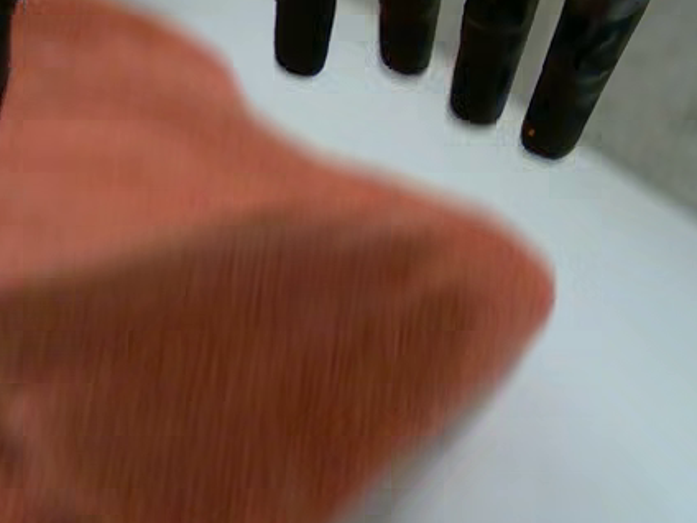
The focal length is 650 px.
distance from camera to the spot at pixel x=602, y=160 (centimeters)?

64.9 centimeters

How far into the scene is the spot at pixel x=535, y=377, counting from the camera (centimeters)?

27.7 centimeters

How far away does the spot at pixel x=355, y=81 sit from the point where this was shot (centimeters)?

51.3 centimeters

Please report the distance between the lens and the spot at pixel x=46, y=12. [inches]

14.2 inches

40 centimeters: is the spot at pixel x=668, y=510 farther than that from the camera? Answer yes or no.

no

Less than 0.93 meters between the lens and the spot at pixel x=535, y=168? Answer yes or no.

yes

